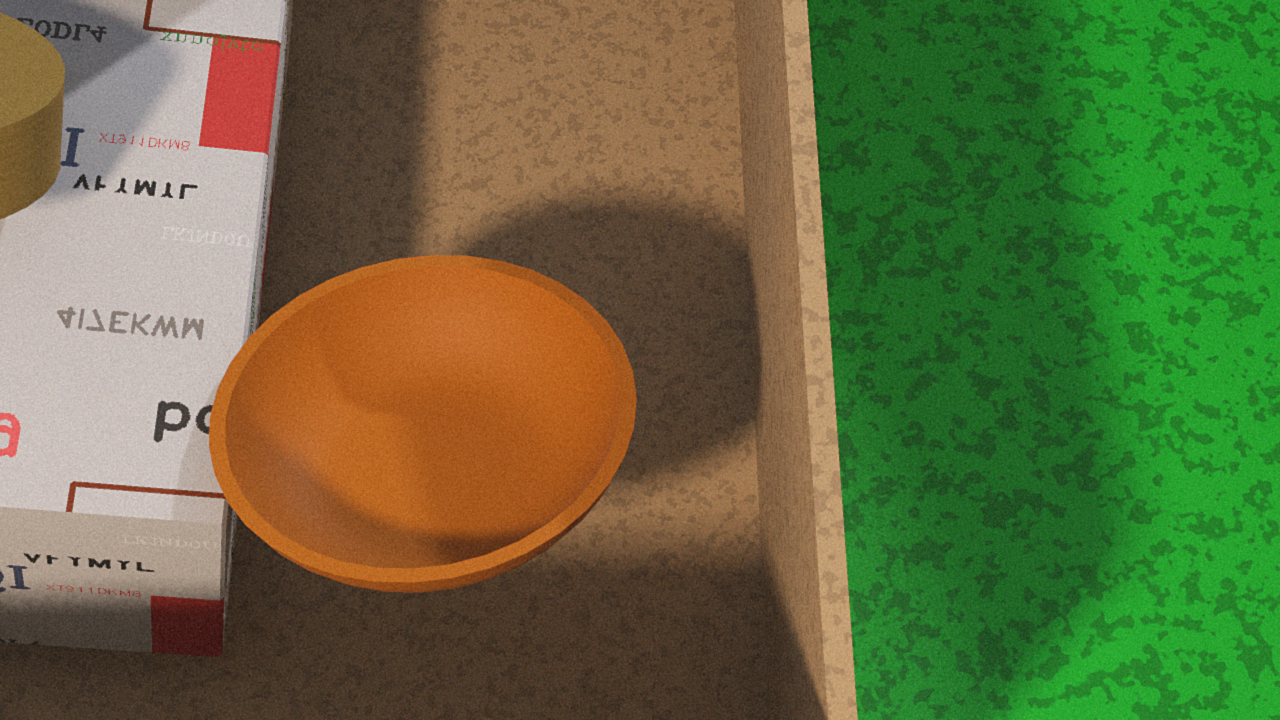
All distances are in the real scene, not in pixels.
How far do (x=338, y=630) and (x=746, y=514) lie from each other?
9.2cm

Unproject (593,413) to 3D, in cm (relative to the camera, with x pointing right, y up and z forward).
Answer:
(-0.9, -1.0, 41.9)

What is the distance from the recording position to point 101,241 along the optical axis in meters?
0.43

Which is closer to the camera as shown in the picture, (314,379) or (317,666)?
(314,379)

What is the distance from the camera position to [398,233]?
520 millimetres

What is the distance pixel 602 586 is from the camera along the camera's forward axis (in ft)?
1.55

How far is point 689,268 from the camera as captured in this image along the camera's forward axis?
51.5 cm

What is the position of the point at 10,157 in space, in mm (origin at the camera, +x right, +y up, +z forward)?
(-114, 37, 400)

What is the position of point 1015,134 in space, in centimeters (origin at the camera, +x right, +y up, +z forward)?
(9.2, 5.5, 54.0)

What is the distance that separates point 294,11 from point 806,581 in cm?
25.1

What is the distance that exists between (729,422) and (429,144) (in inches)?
4.11

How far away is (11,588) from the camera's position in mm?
425

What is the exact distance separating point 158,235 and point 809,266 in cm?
13.8

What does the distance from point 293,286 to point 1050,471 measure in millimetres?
178

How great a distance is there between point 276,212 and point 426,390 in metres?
0.11

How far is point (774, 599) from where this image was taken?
44.1 centimetres

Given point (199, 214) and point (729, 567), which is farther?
point (729, 567)

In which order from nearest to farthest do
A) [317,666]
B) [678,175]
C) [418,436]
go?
[418,436], [317,666], [678,175]

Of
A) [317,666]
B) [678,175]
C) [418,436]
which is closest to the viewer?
[418,436]

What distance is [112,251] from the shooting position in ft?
1.42

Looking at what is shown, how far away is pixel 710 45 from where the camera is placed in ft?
1.80

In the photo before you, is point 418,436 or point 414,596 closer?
point 418,436

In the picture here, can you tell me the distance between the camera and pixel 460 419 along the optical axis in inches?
16.91
